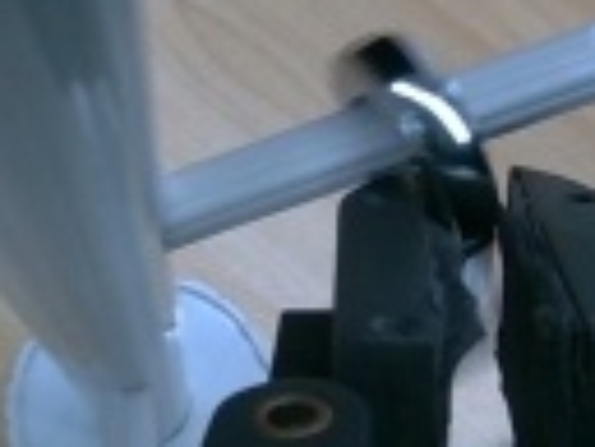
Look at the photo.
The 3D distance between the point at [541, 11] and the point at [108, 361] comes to 191 mm.
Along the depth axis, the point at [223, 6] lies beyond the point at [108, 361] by 140 mm.
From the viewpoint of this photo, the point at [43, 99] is 66 mm away.
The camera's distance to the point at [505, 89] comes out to 76 mm.
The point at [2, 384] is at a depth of 238 mm.
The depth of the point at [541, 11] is 279 mm.
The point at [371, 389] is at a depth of 76 mm.
